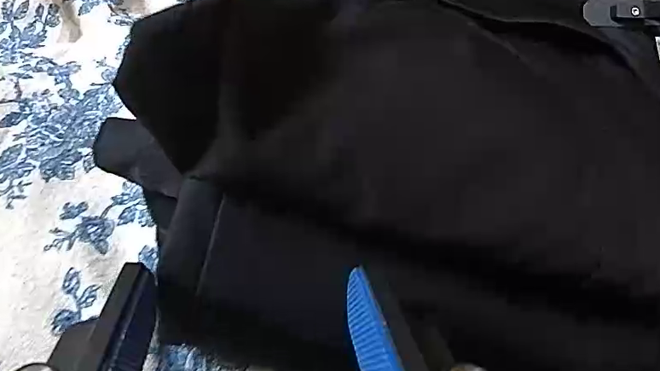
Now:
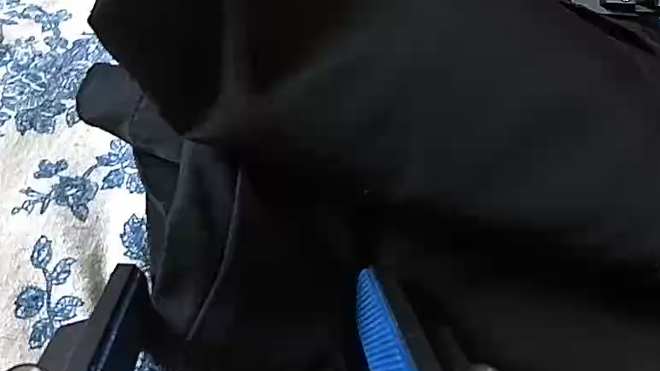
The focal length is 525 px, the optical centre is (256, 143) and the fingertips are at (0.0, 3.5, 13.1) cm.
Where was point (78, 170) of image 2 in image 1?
[96, 210]
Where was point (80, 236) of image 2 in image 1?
[102, 267]
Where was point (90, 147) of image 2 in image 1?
[106, 189]
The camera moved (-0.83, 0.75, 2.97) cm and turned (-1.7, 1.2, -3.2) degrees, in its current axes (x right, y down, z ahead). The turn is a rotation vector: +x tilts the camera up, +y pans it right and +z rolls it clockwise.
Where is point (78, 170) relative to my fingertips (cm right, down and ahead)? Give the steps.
In image 1: (96, 210)
Lens distortion: too large to triangulate
Depth ≈ 15.5 cm
Right of the camera ≈ -5.5 cm
Down from the camera ≈ 0.8 cm
From the fingertips = (right, down, depth) − fingertips = (-5.5, 0.8, 15.5) − (0.0, 3.5, 13.1) = (-5.5, -2.7, 2.4) cm
Is that point where the fingertips would close? no
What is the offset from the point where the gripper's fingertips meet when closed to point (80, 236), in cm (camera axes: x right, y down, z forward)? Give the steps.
In image 1: (102, 267)
Lens distortion: small
With the camera's turn undone = (102, 267) rotated by (1.7, -1.2, 3.2) degrees = (85, 242)
Shift in y = 242 − 236 = 6 px, too small to triangulate
Depth ≈ 13.5 cm
Right of the camera ≈ -4.7 cm
Down from the camera ≈ 2.5 cm
From the fingertips = (right, down, depth) − fingertips = (-4.7, 2.5, 13.5) − (0.0, 3.5, 13.1) = (-4.7, -1.0, 0.4) cm
Is that point where the fingertips would close? maybe
